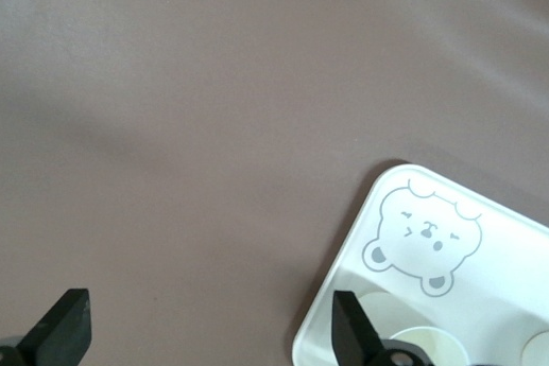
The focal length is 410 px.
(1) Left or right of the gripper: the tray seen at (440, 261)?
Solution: right
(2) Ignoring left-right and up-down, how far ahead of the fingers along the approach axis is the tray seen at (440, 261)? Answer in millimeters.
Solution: 210
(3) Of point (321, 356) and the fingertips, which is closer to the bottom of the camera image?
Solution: point (321, 356)
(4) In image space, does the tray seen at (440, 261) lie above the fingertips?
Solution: yes
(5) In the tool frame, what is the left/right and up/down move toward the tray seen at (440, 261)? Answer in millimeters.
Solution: 198 right; 53 down
